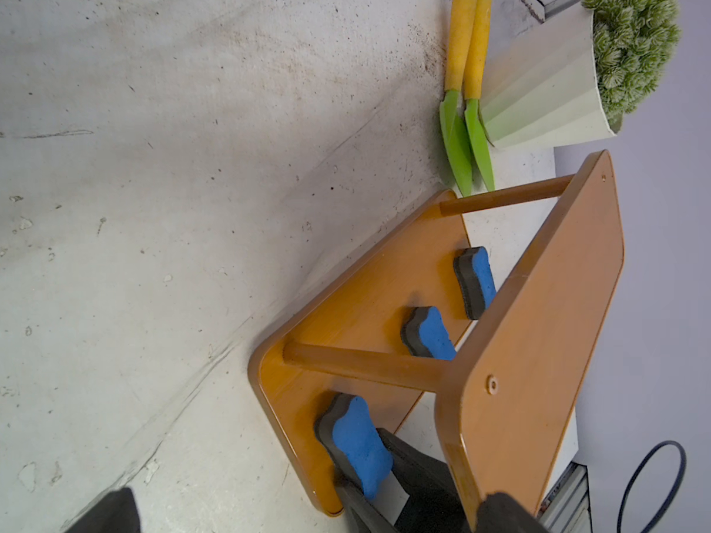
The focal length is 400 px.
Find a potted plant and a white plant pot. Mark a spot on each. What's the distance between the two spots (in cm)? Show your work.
Potted plant: at (574, 73), depth ≈ 39.2 cm
White plant pot: at (539, 108), depth ≈ 42.8 cm
Offset across the image ≈ 2.2 cm
Depth offset = 42.8 − 39.2 = 3.6 cm
Straight-line distance = √(offset across the image² + depth offset²) = √(2.2² + 3.6²) = 4.2 cm
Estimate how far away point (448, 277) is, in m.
0.408
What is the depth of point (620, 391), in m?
0.651
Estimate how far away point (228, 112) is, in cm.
25.4
